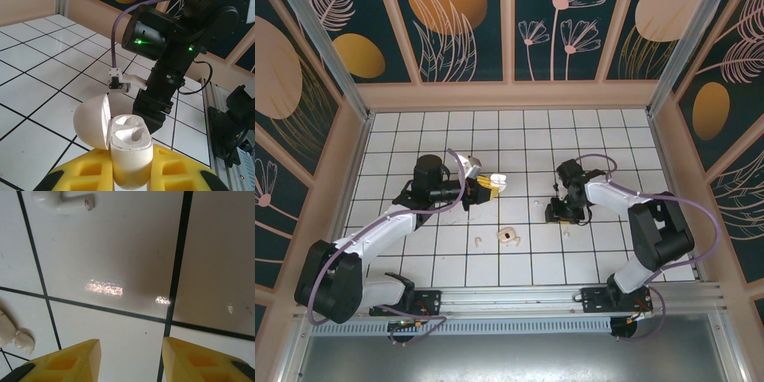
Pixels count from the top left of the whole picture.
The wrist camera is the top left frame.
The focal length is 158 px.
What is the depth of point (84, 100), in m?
0.386
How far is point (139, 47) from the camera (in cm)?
23.5
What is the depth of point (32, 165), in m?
0.249
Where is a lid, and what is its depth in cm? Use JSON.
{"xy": [90, 124], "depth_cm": 6.8}
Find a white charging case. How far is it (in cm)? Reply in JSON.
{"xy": [130, 153], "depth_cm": 6.6}
